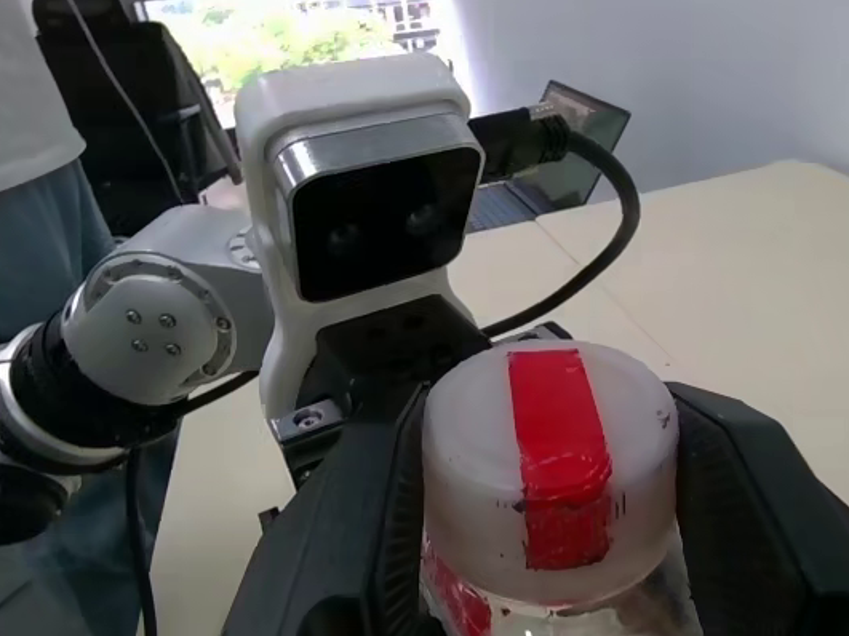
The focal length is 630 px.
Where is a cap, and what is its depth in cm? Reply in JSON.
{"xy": [552, 440], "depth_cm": 8.2}
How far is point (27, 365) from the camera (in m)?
0.238
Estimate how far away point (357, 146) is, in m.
0.115
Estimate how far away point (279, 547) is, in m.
0.063
